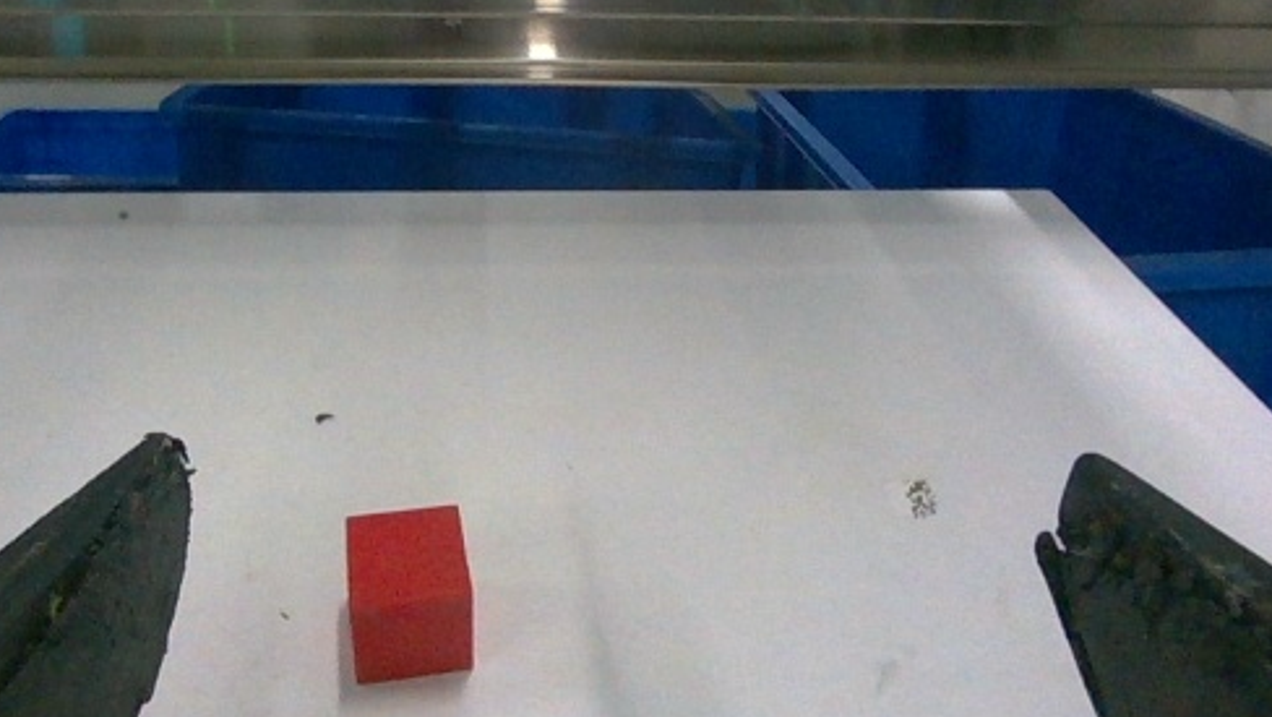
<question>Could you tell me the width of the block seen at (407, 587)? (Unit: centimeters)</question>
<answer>Close to 3.4 cm.</answer>
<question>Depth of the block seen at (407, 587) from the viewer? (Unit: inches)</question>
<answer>It's roughly 11.5 in from the lens.</answer>
